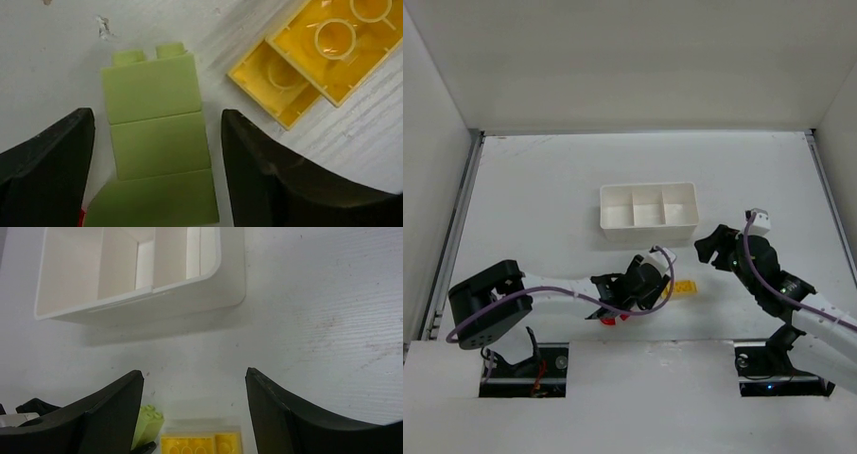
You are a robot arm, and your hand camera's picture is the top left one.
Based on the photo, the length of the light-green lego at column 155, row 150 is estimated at 3 centimeters.
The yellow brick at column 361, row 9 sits 12 centimeters from the camera.
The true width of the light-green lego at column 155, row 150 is 2 centimeters.
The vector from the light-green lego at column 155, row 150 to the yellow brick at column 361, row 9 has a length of 8 centimeters.
